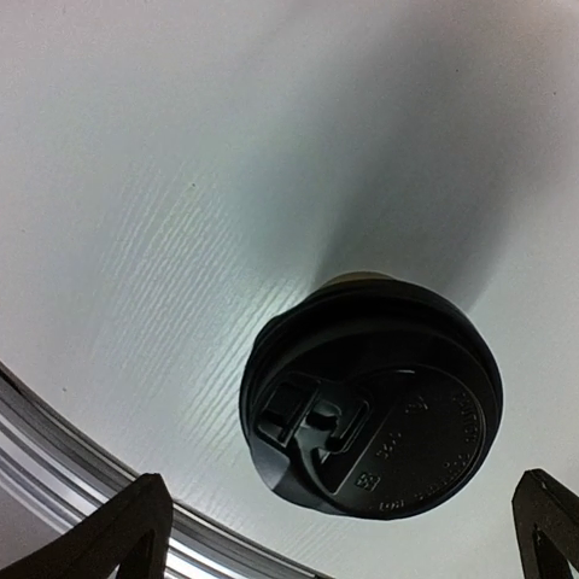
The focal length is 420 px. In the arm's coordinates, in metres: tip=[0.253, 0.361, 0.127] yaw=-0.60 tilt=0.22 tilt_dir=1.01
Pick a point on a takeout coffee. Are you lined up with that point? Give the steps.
Takeout coffee: pixel (372, 410)
Spot straight below the gripper: (342, 442)
Gap right in the image ≈ 0.008 m
Gap up in the image ≈ 0.011 m
Image right, in the arm's axes = (cos(yaw), sin(yaw)) = (cos(-0.60), sin(-0.60)) = (0.825, -0.565)
Image up, in the arm's axes = (-sin(yaw), cos(yaw)) = (0.565, 0.825)
Move = gap right × image right + gap up × image up = 0.008 × (0.825, -0.565) + 0.011 × (0.565, 0.825) = (0.013, 0.005) m
Goal = tip + move = (0.253, 0.361) + (0.013, 0.005) = (0.266, 0.366) m
Distance to move = √(0.013² + 0.005²) = 0.014 m
Lined up (within 0.02 m)? 0.014 < 0.02, so yes
